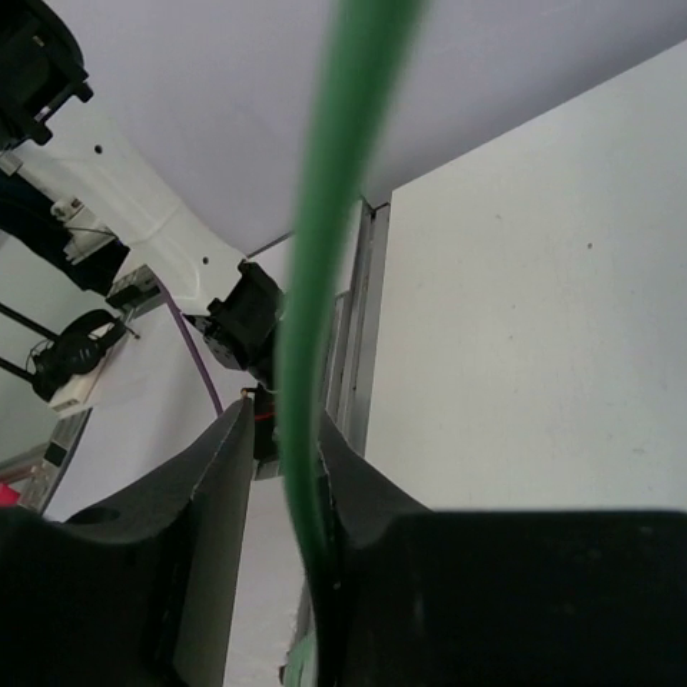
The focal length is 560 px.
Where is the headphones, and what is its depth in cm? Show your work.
Location: (76, 351)
Opposite edges: (60, 334), (91, 371)
Size in pixels = √((91 − 60)² + (371 − 334)²) = 48 px
Physical size ≈ 8.1 cm
Distance = focal length × physical size ÷ size in pixels = 560 × 8.1 ÷ 48 = 94.5 cm
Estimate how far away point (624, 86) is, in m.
0.570
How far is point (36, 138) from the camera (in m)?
0.382
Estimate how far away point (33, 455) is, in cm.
87.5
